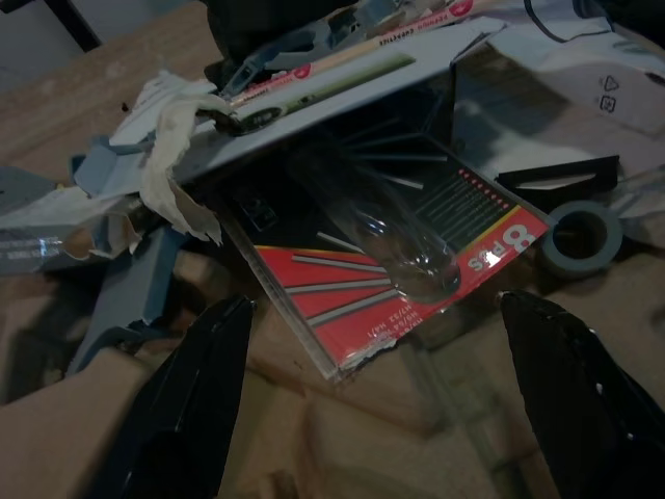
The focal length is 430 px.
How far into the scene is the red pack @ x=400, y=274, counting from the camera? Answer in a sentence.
Measured from the camera, the red pack @ x=400, y=274 is 157 millimetres away.

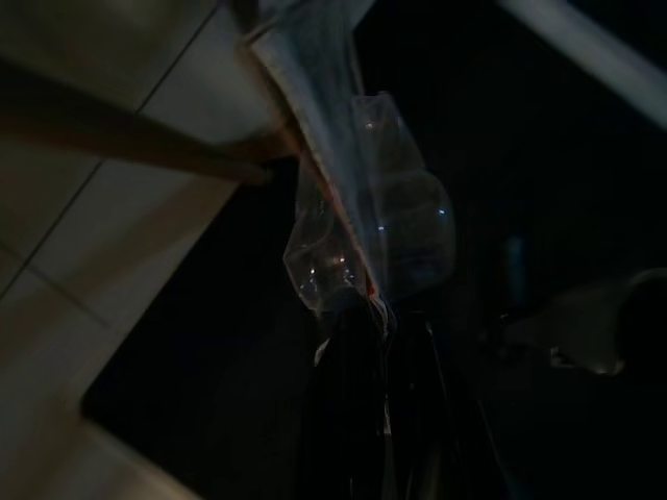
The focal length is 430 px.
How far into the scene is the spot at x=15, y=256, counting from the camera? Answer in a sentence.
Measured from the camera, the spot at x=15, y=256 is 640 millimetres away.

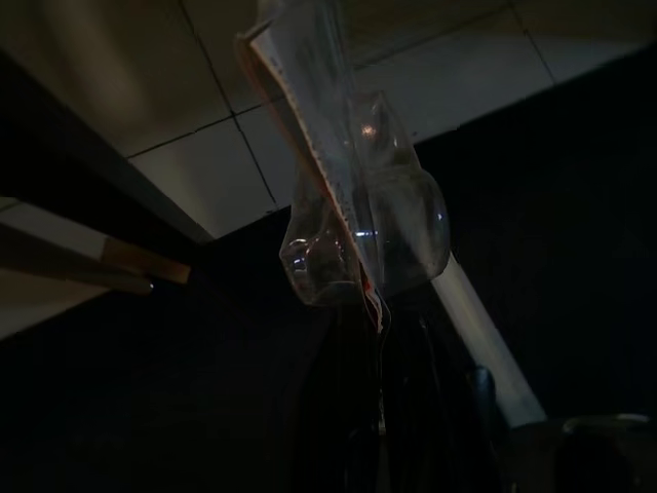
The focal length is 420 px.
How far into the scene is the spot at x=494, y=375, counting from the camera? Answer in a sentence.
Measured from the camera, the spot at x=494, y=375 is 663 millimetres away.

